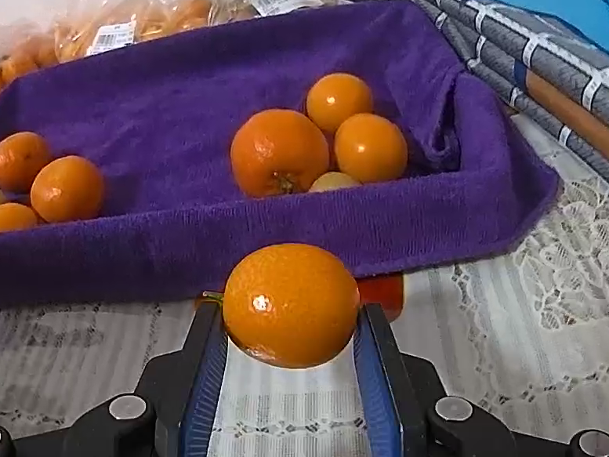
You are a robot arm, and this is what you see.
The width of the big orange at x=291, y=302 is 3.2 cm.
Between the big orange at x=291, y=302 and the mandarin at x=370, y=150, the more distant from the lens is the mandarin.
